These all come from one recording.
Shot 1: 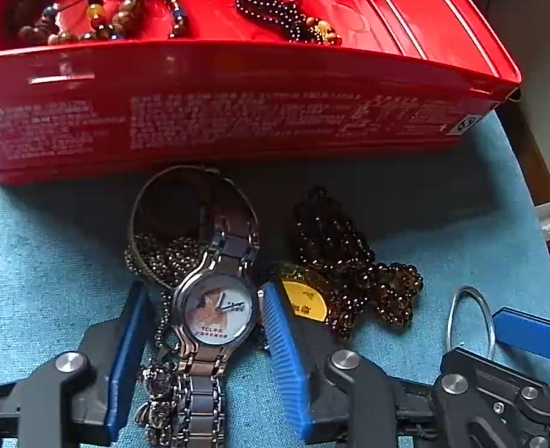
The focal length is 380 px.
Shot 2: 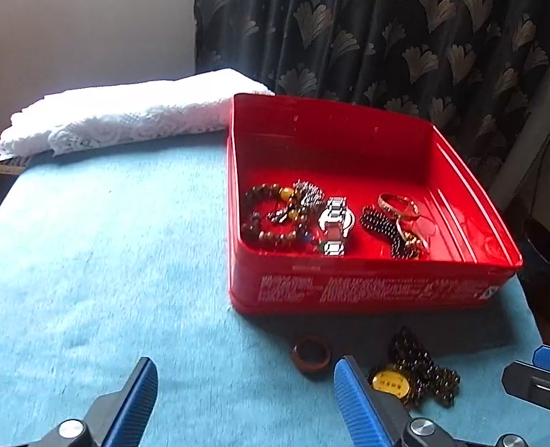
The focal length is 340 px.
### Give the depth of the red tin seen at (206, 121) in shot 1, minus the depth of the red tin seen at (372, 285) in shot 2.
-0.11 m

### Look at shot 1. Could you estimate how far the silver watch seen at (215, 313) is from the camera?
0.12 m

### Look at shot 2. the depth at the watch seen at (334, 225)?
0.28 m

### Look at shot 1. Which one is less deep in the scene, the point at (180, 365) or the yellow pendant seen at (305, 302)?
The point at (180, 365)

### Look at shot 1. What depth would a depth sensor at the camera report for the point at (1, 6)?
0.12 m

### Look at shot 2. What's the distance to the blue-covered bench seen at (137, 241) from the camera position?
0.26 m

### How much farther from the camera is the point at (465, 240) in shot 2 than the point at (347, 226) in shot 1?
0.17 m

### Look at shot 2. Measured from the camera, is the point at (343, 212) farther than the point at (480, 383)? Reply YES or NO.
YES

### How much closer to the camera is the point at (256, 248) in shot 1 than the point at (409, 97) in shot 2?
0.90 m

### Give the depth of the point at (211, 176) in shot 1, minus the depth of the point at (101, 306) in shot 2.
-0.08 m

